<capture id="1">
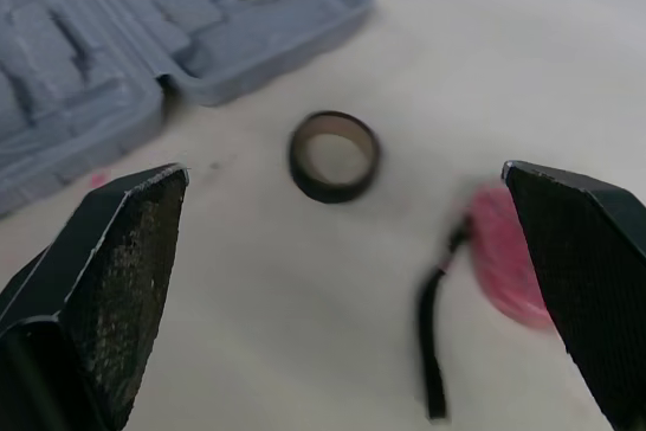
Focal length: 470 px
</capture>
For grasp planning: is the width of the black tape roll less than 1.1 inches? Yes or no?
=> no
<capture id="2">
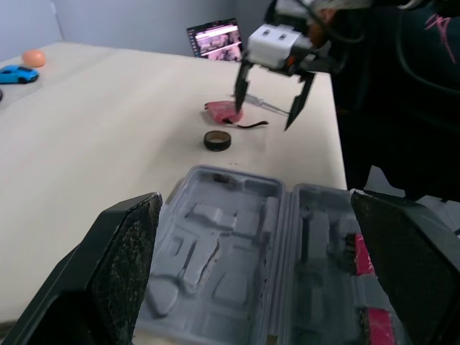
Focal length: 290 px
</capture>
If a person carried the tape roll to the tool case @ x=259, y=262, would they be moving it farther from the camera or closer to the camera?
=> closer
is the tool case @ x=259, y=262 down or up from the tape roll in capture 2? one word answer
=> down
